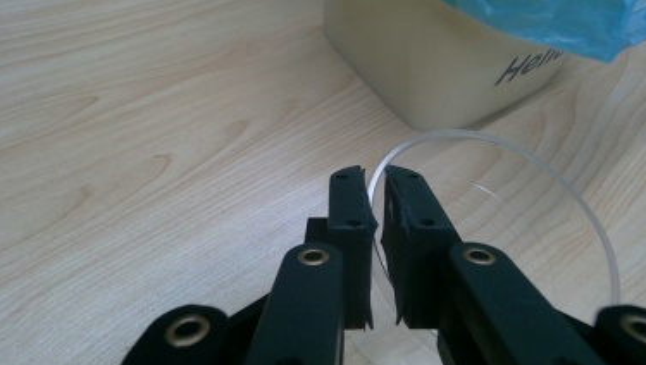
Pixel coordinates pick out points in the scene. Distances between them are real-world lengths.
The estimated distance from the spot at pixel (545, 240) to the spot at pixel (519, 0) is 5.2 inches.
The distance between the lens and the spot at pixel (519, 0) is 5.6 inches.
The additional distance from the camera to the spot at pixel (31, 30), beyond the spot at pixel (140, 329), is 3.6 inches.
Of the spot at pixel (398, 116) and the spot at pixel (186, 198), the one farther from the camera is the spot at pixel (398, 116).
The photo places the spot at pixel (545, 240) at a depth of 8.2 inches.
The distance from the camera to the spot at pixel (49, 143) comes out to 8.2 inches.
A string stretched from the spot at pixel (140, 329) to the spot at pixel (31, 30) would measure 8.8 inches.
